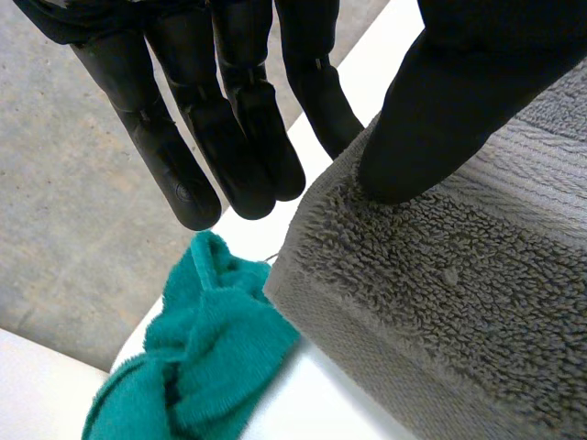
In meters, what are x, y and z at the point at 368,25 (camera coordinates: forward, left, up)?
(0.627, -0.129, 0.348)

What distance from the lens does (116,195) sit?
52.0 centimetres

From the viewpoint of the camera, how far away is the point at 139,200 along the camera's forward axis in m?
0.535

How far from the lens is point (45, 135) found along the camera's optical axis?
47.1 centimetres

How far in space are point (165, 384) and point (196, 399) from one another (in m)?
0.031

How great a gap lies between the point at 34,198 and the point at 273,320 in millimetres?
431

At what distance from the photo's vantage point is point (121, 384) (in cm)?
24.8

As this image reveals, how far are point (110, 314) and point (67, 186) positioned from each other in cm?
20.3

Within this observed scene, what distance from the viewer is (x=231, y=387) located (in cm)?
22.7

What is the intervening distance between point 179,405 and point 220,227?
1.091ft

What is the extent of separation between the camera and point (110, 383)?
25.4 cm

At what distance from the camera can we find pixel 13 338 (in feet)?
1.586

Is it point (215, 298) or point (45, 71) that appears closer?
point (215, 298)

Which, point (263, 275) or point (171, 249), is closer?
point (263, 275)

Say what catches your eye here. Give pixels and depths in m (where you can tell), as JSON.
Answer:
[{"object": "crumpled green cloth", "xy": [203, 357], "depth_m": 0.248}, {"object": "towel", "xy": [459, 292]}]

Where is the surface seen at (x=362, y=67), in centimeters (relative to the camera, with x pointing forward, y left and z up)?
(51.6, -9.8, 22.5)

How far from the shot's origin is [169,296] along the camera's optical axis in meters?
0.323

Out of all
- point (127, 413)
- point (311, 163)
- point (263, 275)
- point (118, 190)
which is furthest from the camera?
point (118, 190)
